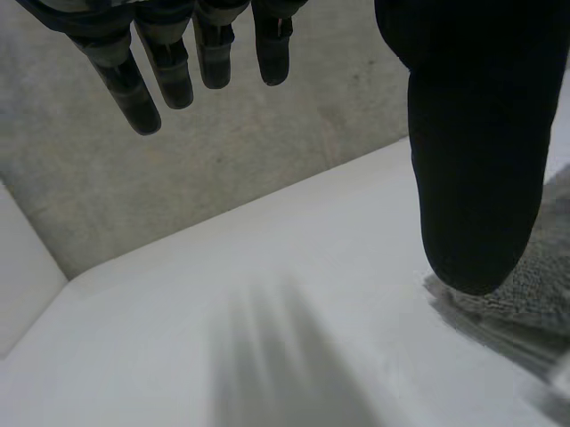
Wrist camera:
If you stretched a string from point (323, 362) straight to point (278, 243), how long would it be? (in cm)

~23 cm

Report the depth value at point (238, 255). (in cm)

~48 cm

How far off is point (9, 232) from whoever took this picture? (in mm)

~569 mm

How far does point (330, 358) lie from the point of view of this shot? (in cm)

~25 cm

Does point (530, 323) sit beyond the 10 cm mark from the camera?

Yes

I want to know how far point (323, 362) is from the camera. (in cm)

~25 cm

